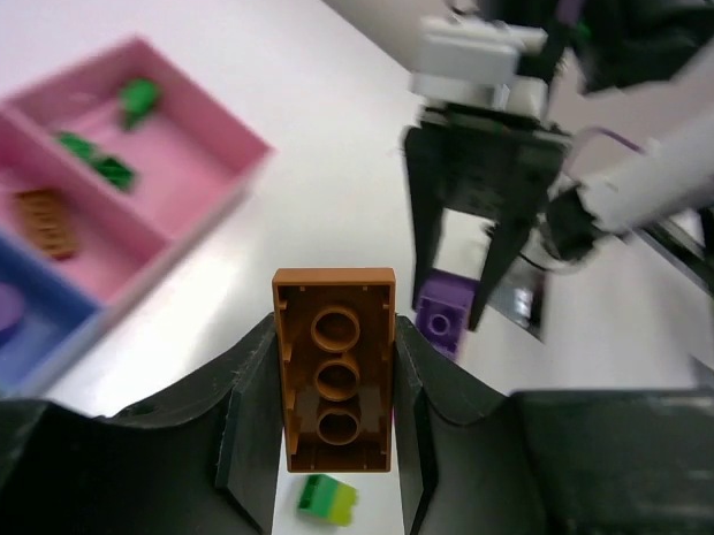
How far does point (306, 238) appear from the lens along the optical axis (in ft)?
1.713

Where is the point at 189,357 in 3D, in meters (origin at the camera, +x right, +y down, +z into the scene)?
(-0.150, 0.081, 0.405)

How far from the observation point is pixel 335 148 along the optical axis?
1.985 ft

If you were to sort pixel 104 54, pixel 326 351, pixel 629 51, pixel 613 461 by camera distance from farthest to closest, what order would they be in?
pixel 104 54
pixel 629 51
pixel 326 351
pixel 613 461

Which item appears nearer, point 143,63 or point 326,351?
point 326,351

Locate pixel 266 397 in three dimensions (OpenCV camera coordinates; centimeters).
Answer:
(-2.2, 3.2, 11.2)

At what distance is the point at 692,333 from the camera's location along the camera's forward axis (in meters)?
0.890

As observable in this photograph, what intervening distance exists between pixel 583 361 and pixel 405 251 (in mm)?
337

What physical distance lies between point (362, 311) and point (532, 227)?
6.36 inches

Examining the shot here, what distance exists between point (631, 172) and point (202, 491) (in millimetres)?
571

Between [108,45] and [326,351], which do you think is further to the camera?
[108,45]

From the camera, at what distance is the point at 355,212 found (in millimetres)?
576

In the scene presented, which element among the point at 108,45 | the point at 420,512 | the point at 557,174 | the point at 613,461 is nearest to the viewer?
the point at 613,461

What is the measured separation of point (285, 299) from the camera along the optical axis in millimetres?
128

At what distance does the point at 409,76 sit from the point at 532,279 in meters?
0.394

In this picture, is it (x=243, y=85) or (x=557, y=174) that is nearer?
(x=557, y=174)

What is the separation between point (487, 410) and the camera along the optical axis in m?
0.071

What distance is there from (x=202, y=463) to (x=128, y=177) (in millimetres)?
423

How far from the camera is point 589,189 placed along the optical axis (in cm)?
54.3

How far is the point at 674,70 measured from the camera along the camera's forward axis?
27.1cm

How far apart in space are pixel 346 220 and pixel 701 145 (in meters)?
0.386

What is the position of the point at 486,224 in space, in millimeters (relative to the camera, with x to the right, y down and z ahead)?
(202, -67, 702)

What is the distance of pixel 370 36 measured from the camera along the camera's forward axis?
804 mm
